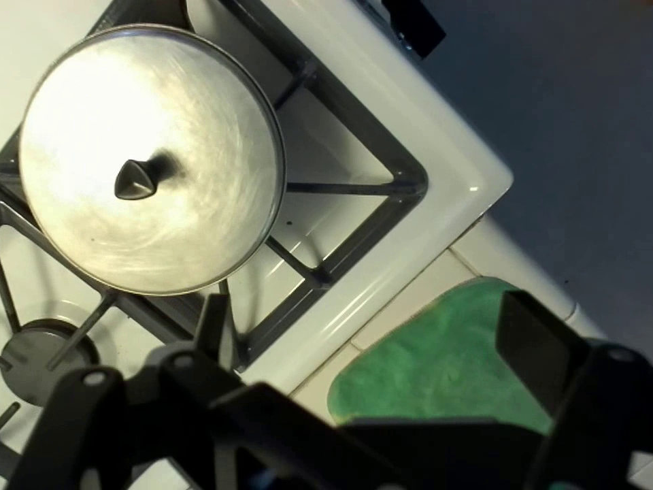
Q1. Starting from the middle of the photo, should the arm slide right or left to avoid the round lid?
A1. Right

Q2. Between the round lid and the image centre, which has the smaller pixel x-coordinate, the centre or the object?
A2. The object

